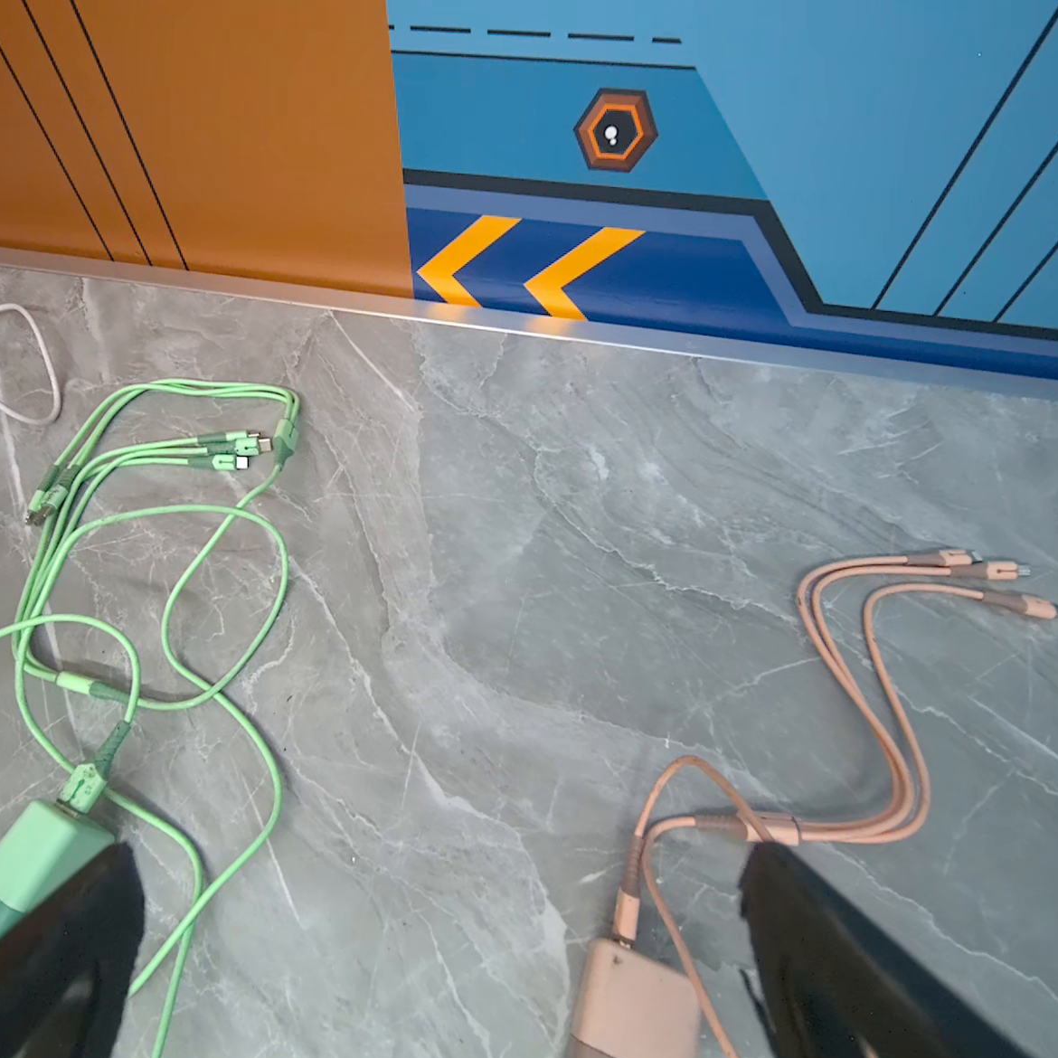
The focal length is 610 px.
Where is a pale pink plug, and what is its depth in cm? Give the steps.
Pixel: (637, 1014)
Opposite edges: (575, 1011), (701, 1020)
Apparent size = sqrt((701 - 575)^2 + (1020 - 1011)^2) = 126 px
Real size ≈ 4.4 cm
Depth = focal length * real size / apparent size = 610 * 4.4 / 126 = 21.3 cm
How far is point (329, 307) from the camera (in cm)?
46.1
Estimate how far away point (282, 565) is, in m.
0.350
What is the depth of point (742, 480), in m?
0.364
